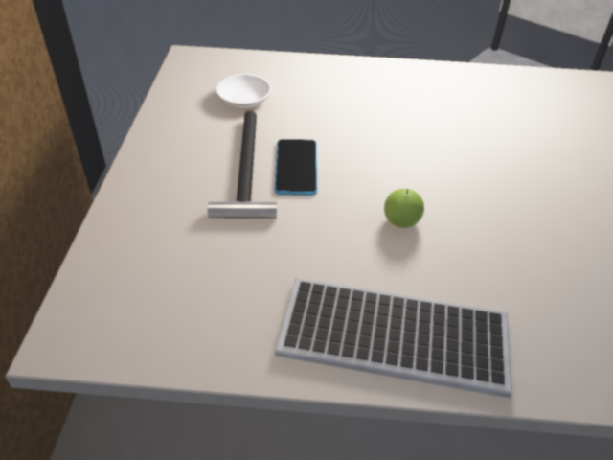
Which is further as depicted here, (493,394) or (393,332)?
(393,332)

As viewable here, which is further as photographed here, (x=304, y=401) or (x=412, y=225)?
(x=412, y=225)

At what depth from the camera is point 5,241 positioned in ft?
4.272

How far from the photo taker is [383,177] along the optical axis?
3.448ft

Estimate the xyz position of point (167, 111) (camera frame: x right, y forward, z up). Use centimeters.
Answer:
(-27.7, 118.3, 23.5)

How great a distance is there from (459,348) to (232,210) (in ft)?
1.331

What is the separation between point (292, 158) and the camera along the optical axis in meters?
1.071

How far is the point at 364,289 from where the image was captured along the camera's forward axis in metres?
0.848

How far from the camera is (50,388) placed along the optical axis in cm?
76.5

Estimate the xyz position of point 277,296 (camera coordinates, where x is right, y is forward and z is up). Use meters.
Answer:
(-0.042, 0.854, -0.095)

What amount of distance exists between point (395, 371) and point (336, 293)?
0.469 feet

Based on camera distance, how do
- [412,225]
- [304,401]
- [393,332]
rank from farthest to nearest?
[412,225] → [393,332] → [304,401]

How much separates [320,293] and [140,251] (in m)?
0.288

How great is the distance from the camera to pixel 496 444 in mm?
1662

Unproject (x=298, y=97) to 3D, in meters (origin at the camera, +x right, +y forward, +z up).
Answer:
(-0.017, 1.232, 0.274)

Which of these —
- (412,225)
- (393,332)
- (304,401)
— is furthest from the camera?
(412,225)

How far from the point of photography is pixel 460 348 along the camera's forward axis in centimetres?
78.1

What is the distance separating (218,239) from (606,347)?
57.6cm

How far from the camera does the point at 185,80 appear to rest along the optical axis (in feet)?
4.166

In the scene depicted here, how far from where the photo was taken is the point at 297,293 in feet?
2.744

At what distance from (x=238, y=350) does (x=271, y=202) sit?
26.7cm

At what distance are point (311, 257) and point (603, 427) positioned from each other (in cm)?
44.6
